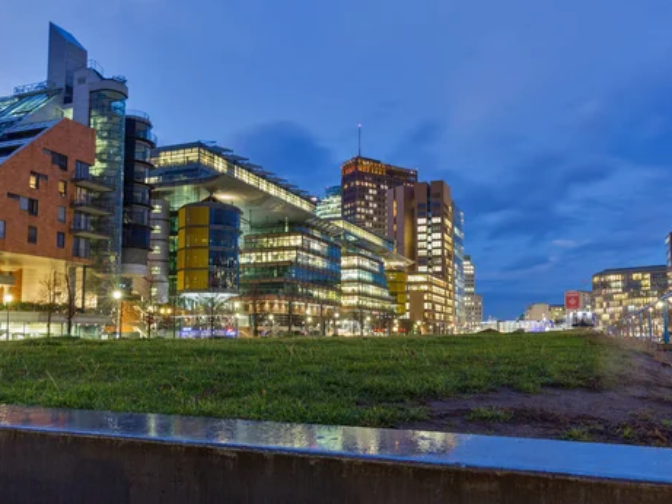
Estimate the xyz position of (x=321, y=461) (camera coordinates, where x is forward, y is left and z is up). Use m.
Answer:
(4.33, 0.09, -1.39)

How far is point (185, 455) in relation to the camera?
187 inches

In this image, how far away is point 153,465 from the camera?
4853 millimetres

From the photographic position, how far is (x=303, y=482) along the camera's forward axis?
4.37m

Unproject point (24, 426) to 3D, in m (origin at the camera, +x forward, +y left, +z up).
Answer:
(5.43, 2.55, -1.42)

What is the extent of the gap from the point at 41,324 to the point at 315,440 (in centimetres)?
7493

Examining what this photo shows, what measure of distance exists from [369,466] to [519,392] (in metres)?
6.33

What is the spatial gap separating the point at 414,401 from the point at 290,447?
14.2 feet

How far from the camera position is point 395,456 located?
13.6ft

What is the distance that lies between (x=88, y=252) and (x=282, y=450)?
264 feet

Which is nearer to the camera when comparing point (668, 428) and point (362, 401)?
point (668, 428)

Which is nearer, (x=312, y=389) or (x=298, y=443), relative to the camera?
(x=298, y=443)

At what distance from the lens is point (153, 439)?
4857 millimetres

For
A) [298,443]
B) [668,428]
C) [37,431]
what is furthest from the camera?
[668,428]

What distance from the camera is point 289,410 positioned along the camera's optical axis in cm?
708

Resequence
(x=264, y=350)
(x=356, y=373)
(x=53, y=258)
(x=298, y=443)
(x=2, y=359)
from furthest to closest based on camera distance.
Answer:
(x=53, y=258)
(x=264, y=350)
(x=2, y=359)
(x=356, y=373)
(x=298, y=443)

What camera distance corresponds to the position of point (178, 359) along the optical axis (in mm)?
14792

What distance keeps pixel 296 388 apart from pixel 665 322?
2127 inches

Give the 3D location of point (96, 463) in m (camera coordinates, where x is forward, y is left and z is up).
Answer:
(5.08, 1.83, -1.63)

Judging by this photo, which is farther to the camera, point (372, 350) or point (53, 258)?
point (53, 258)

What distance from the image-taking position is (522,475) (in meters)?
3.79

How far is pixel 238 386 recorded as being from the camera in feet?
31.2

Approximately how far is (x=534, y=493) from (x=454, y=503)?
1.62 feet
